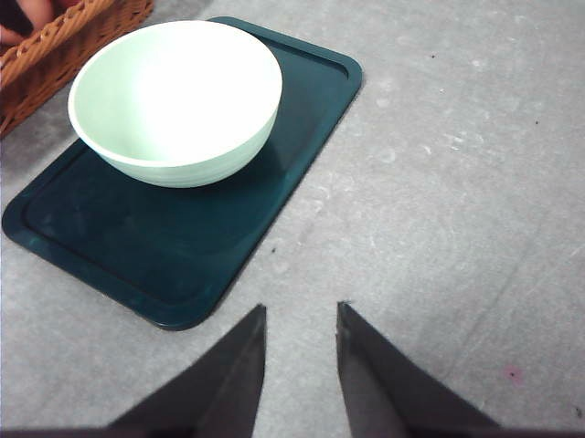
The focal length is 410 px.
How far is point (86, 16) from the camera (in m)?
0.306
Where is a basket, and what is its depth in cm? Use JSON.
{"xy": [37, 66], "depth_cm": 30.9}
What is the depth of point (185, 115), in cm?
31.7
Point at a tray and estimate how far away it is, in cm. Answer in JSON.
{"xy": [161, 250], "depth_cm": 27.0}
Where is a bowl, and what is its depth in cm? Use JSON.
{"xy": [175, 100], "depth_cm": 31.4}
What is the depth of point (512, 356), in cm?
24.1
